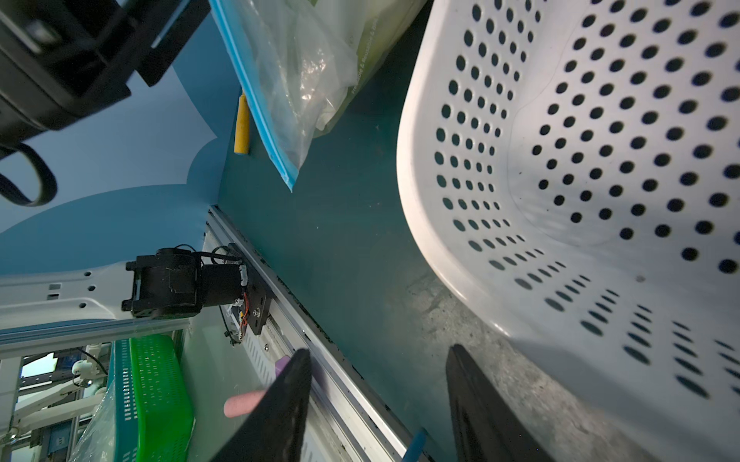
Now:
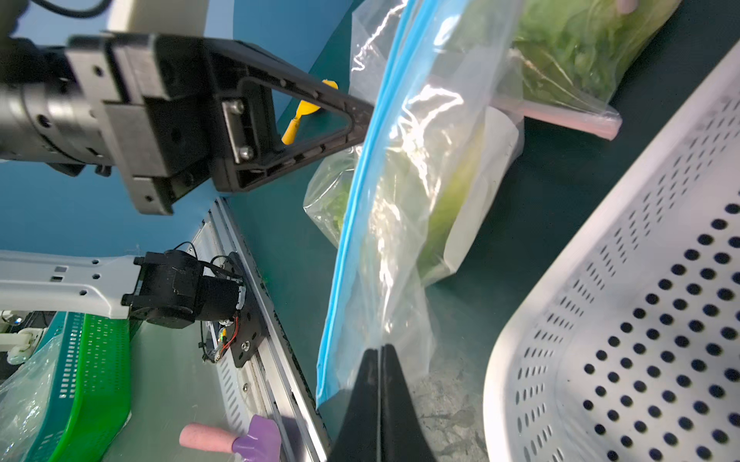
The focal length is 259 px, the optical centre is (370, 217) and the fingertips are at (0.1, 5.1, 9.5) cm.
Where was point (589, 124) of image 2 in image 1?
out of view
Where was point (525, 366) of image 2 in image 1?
[451, 129]
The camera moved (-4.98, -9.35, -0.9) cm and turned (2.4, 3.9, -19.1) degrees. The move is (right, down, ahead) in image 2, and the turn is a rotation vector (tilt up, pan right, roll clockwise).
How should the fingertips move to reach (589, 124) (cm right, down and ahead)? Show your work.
Same point in image 1: out of view, so can't triangulate
Depth ≈ 18.9 cm
Right of the camera ≈ 16.1 cm
Down from the camera ≈ -6.3 cm
Offset = (right, down, depth) - fingertips = (16.1, -6.3, 18.9) - (0.1, 5.1, 9.5) = (16.0, -11.4, 9.4) cm
If I closed now, would that point be between the fingertips? no
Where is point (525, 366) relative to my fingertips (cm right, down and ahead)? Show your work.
Same point in image 1: (451, 129)
Lens distortion: small, but non-square pixels can throw off triangulation
Depth ≈ 15.1 cm
Right of the camera ≈ 9.1 cm
Down from the camera ≈ 8.1 cm
Offset = (right, down, depth) - fingertips = (9.1, 8.1, 15.1) - (0.1, 5.1, 9.5) = (9.0, 3.0, 5.6) cm
If I closed now, would that point be between the fingertips? no
